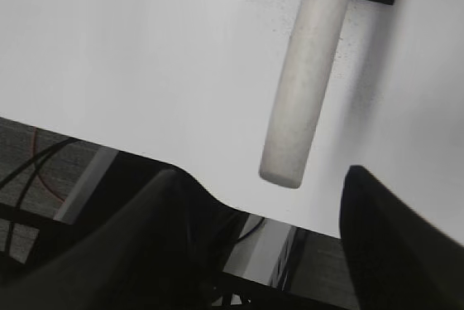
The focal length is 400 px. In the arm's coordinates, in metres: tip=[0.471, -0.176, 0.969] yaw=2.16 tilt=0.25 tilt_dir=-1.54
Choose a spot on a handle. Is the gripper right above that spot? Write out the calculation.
Handle: pixel (315, 36)
Going straight down, the gripper lands at: (281, 152)
Error right in the picture ≈ 0.011 m
Error up in the picture ≈ 0.045 m
Picture right, in the arm's axes = (cos(yaw), sin(yaw)) = (cos(2.16), sin(2.16)) = (-0.556, 0.831)
Picture up, in the arm's axes = (-sin(yaw), cos(yaw)) = (-0.831, -0.556)
Move = error right × picture right + error up × picture up = 0.011 × (-0.556, 0.831) + 0.045 × (-0.831, -0.556) = (-0.044, -0.016) m
New position = tip + move = (0.471, -0.176) + (-0.044, -0.016) = (0.427, -0.192) m
Length of the move = √((-0.044)² + (-0.016)²) = 0.047 m
Lined up (within 0.02 m)? 0.047 ≥ 0.02, so no
